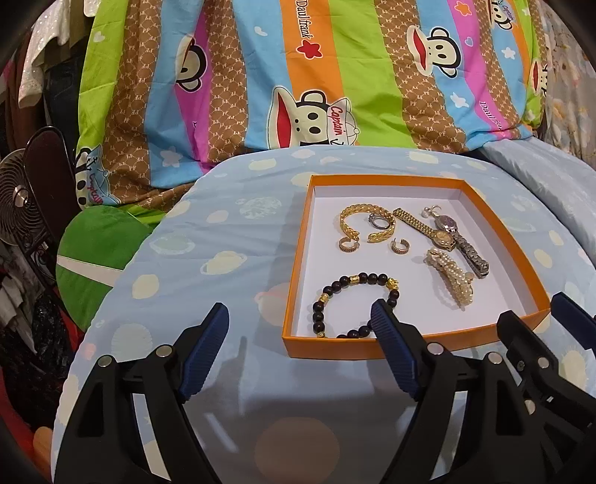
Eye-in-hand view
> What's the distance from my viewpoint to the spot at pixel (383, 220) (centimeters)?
Looks like 23.6 centimeters.
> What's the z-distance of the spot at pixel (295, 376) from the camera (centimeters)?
Its depth is about 12.6 centimeters.
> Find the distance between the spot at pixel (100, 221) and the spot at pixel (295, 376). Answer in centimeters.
The distance is about 47.7 centimeters.
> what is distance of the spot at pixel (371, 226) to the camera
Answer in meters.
It's about 0.230 meters away.
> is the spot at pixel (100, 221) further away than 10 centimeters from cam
Yes
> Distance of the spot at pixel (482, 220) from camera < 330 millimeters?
Yes
